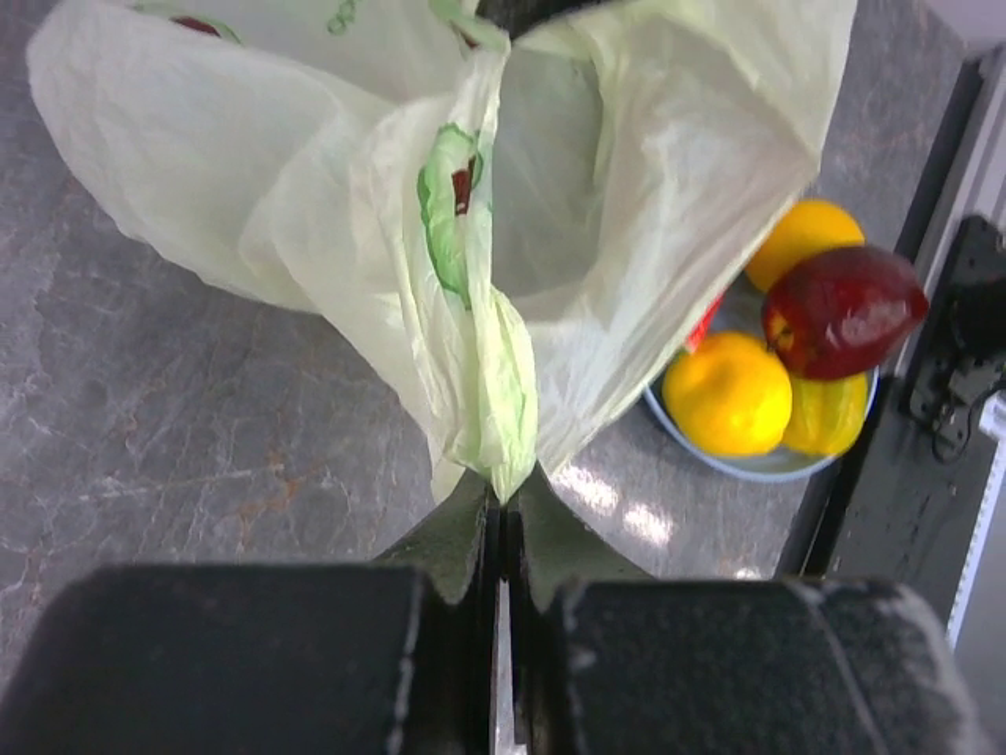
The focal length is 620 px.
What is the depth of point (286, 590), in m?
0.033
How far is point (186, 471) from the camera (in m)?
0.309
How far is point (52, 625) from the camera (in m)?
0.032
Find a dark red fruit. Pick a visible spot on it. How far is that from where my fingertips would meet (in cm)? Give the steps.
Where the fingertips would meet: pixel (505, 457), depth ≈ 14.9 cm
Dark red fruit: pixel (851, 302), depth ≈ 32.4 cm
Forward = object depth − fingertip depth = 32.4 − 14.9 = 17.5 cm
Right of the fingertips ≈ 18.1 cm
Down from the fingertips ≈ -5.9 cm
Straight-line distance = √(forward² + right² + down²) = √(17.5² + 18.1² + (-5.9)²) = 25.9 cm
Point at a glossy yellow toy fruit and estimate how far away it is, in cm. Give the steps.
Pixel: (728, 397)
Opposite edges: (683, 432), (780, 365)
Span in pixels = √((780 − 683)² + (432 − 365)²) = 118 px
True span ≈ 6.6 cm
Distance = focal length × true span / span in pixels = 620 × 6.6 / 118 = 34.7 cm
